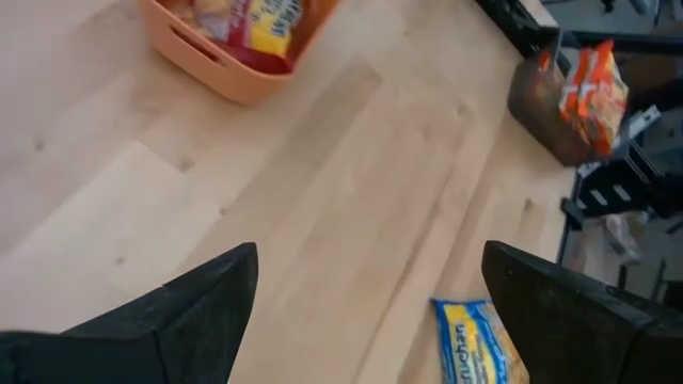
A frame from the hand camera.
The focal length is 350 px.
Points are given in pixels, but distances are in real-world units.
The vector from pixel (521, 49) to pixel (526, 84) has a length of 10 cm.
Measured from the camera, pixel (609, 153) is 56 cm away.
The distance between the lens and pixel (526, 84) is 54 cm.
The distance of pixel (287, 185) from pixel (264, 65) is about 11 cm.
The distance between the lens and pixel (287, 185) is 34 cm.
The camera is separated from pixel (521, 49) by 60 cm.
The distance from the camera to pixel (112, 31) comes out to 29 cm.
Pixel (96, 286) sits 25 cm from the camera.
